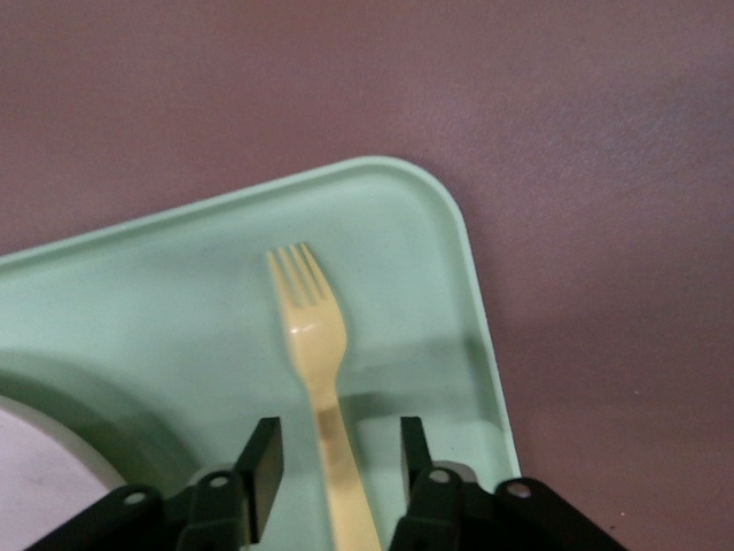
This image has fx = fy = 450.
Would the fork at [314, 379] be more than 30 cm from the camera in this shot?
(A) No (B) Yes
A
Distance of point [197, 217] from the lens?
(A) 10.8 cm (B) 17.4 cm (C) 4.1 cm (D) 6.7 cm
B
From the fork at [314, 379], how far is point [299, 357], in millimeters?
11 mm
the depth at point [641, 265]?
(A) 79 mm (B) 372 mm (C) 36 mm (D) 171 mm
D
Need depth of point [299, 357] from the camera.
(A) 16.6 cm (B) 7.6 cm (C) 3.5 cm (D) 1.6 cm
A
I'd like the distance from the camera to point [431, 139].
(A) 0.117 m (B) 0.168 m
B
